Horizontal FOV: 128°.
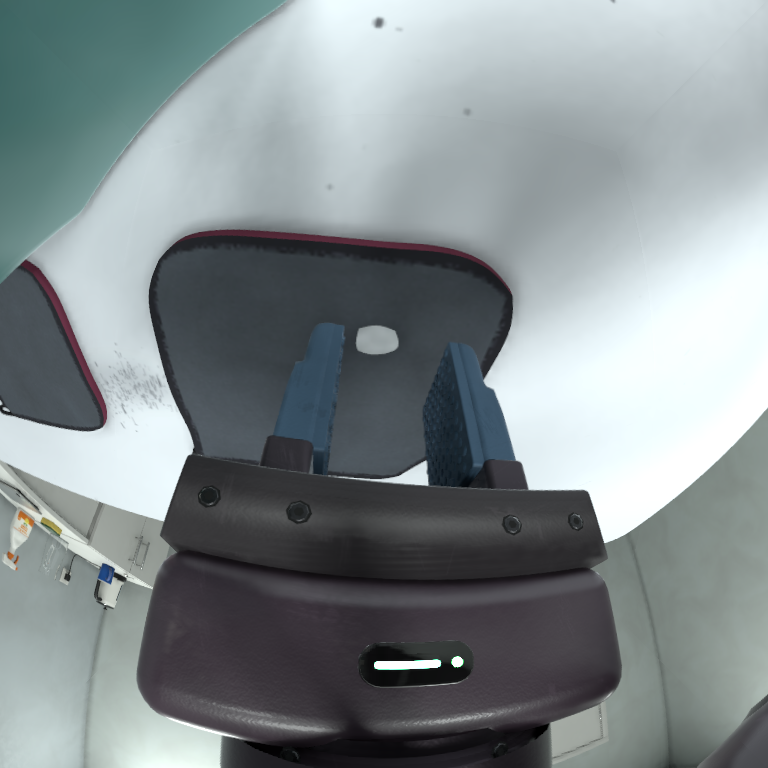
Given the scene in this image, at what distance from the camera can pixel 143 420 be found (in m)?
0.227

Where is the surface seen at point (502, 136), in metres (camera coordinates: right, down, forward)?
(0.047, -0.098, 0.106)

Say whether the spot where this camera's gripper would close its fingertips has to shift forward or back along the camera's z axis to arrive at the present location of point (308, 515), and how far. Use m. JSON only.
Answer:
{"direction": "back", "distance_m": 0.072}

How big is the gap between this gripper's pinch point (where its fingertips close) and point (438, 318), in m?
0.049

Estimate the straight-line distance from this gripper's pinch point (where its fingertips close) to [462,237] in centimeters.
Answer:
6.8

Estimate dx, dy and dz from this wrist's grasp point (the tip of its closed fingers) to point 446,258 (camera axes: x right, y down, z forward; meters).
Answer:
(0.025, -0.049, 0.008)

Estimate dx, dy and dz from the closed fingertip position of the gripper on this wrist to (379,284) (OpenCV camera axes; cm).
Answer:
(-0.3, -4.0, 1.9)

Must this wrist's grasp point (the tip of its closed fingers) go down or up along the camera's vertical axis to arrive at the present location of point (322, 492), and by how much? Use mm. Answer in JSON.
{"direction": "down", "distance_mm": 26}

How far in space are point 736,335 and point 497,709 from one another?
0.977ft

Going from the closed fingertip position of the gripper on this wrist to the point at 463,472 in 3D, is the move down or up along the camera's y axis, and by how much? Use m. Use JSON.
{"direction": "down", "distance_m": 0.028}

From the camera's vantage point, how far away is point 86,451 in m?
0.269

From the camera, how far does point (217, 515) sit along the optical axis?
0.181ft

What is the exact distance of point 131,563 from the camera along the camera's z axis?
4.102 ft

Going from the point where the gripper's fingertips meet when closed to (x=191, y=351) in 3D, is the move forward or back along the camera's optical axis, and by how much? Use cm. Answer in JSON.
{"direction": "forward", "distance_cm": 4.4}

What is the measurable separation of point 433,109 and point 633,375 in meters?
0.204

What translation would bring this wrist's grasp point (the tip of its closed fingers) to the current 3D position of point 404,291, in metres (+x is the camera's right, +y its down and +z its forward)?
(0.008, -0.038, 0.022)

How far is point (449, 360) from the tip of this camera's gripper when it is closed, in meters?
0.026

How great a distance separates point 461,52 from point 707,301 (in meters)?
0.204

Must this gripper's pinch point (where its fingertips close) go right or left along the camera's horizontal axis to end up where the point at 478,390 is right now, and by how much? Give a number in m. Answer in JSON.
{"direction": "right", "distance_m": 0.028}

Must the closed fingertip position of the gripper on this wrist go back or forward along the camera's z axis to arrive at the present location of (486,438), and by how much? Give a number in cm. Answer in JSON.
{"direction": "back", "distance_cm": 4.2}
